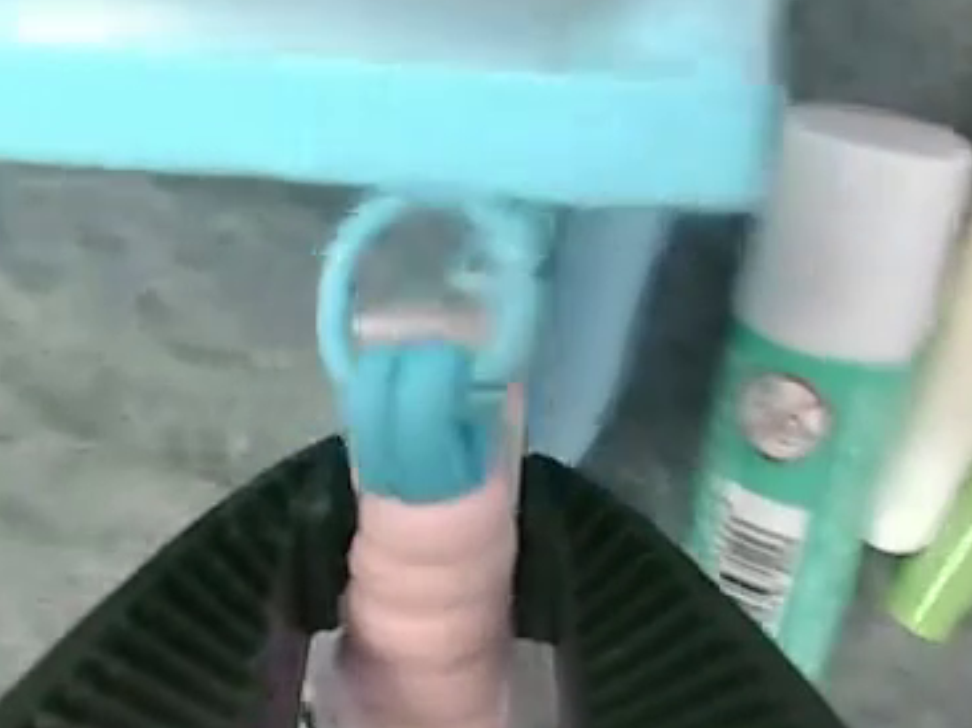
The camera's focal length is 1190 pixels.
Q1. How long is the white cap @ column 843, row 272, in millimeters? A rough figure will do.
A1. 30 mm

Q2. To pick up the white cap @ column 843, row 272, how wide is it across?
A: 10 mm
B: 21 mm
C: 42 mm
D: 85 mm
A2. B

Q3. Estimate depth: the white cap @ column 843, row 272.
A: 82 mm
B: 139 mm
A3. B

